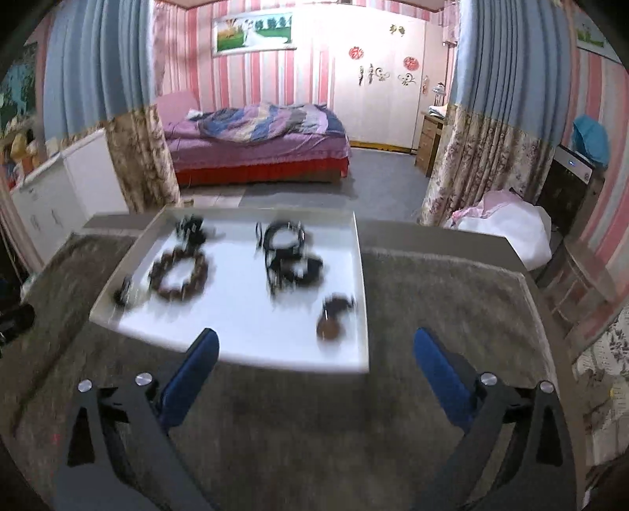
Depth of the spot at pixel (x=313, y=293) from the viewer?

0.29 metres

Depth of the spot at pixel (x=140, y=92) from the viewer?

0.87 metres

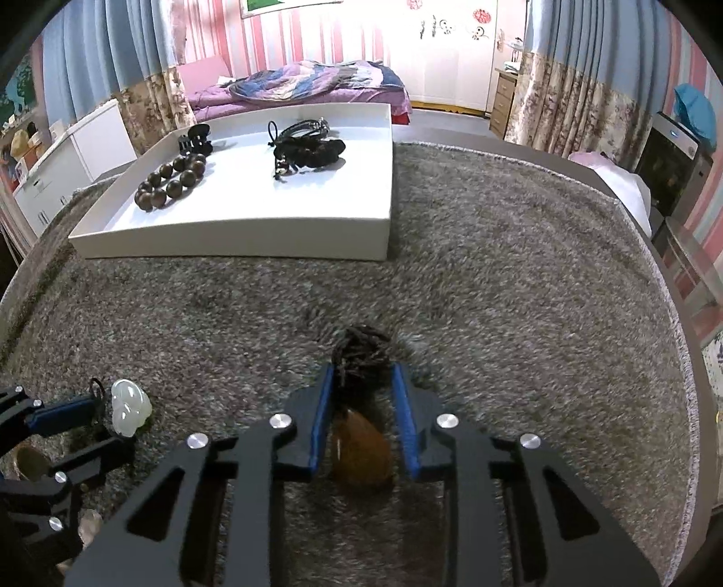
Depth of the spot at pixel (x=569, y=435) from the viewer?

0.10 metres

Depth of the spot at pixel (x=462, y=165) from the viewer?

0.25 metres

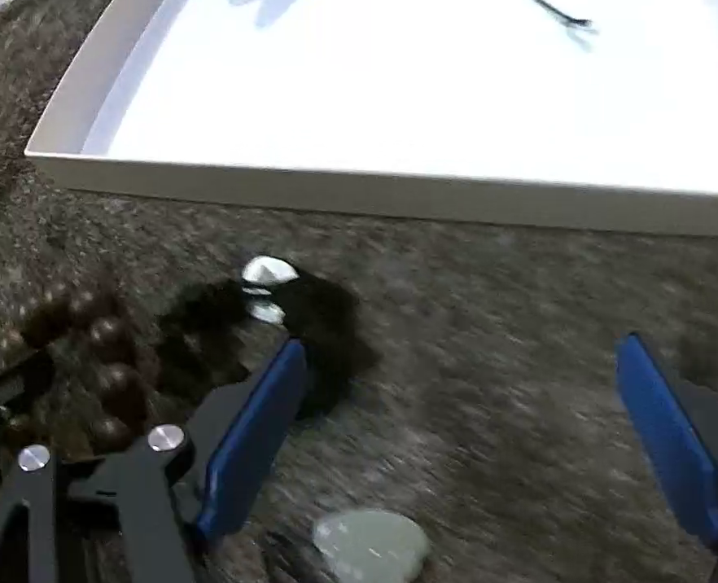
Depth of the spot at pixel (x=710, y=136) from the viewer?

0.16 metres

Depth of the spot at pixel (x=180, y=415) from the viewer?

0.18 metres

